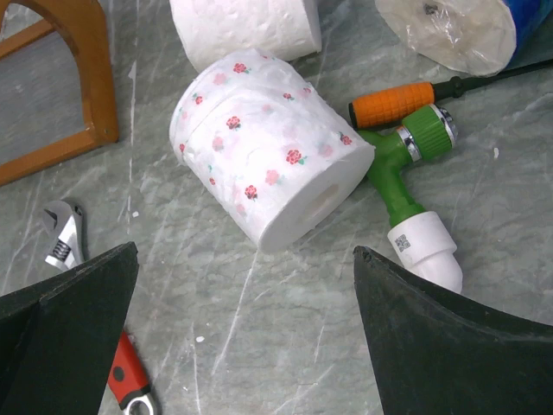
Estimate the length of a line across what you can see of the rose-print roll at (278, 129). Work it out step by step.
Real size: about 10.1 cm
Opposite edges: (214, 194), (316, 92)
Size in pixels = sqrt((316 - 214)^2 + (194 - 92)^2) = 144 px
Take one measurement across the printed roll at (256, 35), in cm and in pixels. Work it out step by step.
Real size: about 11.4 cm
Opposite edges: (179, 35), (320, 35)
Size in pixels = 320 - 179 = 141 px
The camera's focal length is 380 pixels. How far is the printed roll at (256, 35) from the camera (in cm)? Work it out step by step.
Distance = focal length * real size / size in pixels = 380 * 11.4 / 141 = 30.7 cm
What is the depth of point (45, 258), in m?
0.42
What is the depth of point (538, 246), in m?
0.27
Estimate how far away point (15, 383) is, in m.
0.08
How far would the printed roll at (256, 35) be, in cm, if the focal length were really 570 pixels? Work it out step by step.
Distance = focal length * real size / size in pixels = 570 * 11.4 / 141 = 46.1 cm
